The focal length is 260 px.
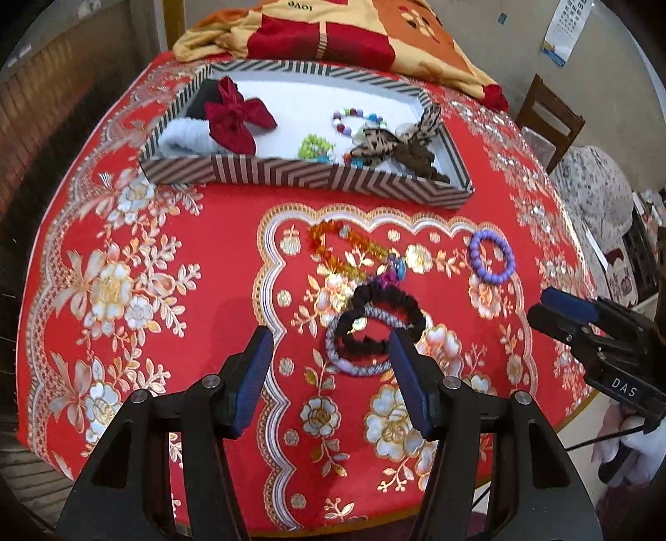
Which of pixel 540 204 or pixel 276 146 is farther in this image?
pixel 540 204

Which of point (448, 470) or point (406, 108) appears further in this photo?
point (406, 108)

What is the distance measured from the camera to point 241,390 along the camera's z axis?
0.075 meters

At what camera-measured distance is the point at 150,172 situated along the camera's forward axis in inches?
7.19

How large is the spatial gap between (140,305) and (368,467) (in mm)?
213

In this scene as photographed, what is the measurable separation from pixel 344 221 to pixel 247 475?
0.219m

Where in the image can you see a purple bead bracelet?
(491, 256)

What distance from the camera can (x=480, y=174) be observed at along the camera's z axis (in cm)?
29.9

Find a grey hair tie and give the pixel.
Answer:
(354, 366)

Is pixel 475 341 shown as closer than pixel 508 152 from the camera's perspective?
Yes

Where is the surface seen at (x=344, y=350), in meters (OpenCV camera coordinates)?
(0.010, 0.055, 0.175)

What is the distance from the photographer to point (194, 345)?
0.161 meters

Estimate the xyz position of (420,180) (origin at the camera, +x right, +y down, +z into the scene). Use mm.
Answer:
(81, -83, 210)

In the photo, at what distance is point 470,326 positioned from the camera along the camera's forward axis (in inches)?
8.09

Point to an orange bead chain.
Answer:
[349, 247]

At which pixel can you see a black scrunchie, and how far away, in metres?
[383,322], 0.193 metres

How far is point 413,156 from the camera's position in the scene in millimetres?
243

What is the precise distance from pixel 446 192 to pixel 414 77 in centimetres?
37.9

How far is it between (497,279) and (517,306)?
0.151 ft

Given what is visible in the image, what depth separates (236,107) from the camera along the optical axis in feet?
0.644

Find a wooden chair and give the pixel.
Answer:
[549, 121]

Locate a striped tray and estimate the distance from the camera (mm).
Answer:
(316, 177), 210 mm

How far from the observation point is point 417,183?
21.3cm
